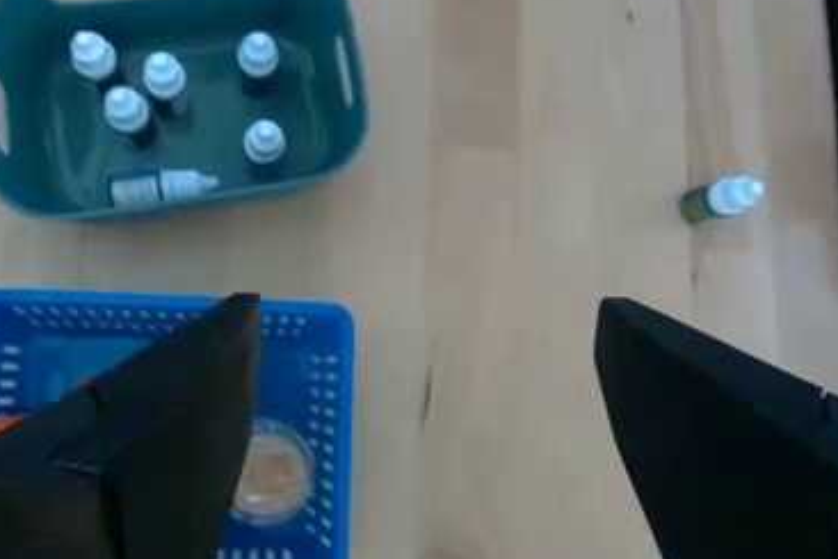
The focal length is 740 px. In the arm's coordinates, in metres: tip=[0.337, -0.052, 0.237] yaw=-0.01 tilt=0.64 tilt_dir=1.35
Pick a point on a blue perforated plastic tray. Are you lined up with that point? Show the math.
Blue perforated plastic tray: pixel (316, 409)
Spot straight below the gripper: (306, 382)
Gap right in the image ≈ 0.003 m
Gap up in the image ≈ -0.012 m
Image right, in the arm's axes = (cos(yaw), sin(yaw)) = (cos(-0.01), sin(-0.01)) = (1.000, -0.010)
Image up, in the arm's axes = (-sin(yaw), cos(yaw)) = (0.010, 1.000)
Move = gap right · image right + gap up · image up = 0.003 · (1.000, -0.010) + (-0.012) · (0.010, 1.000) = (0.003, -0.012) m
Target = tip + move = (0.337, -0.052) + (0.003, -0.012) = (0.340, -0.064) m
Length of the move = √(0.003² + (-0.012)²) = 0.012 m
Lined up (within 0.02 m)? 0.012 < 0.02, so yes
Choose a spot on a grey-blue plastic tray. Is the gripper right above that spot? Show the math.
Grey-blue plastic tray: pixel (23, 156)
Spot straight below the gripper: (306, 382)
Gap right in the image ≈ -0.125 m
Gap up in the image ≈ 0.095 m
Image right, in the arm's axes = (cos(yaw), sin(yaw)) = (cos(-0.01), sin(-0.01)) = (1.000, -0.010)
Image up, in the arm's axes = (-sin(yaw), cos(yaw)) = (0.010, 1.000)
Move = gap right · image right + gap up · image up = -0.125 · (1.000, -0.010) + 0.095 · (0.010, 1.000) = (-0.124, 0.096) m
Target = tip + move = (0.337, -0.052) + (-0.124, 0.096) = (0.213, 0.044) m
Length of the move = √((-0.124)² + 0.096²) = 0.157 m
Lined up (within 0.02 m)? 0.157 ≥ 0.02, so no
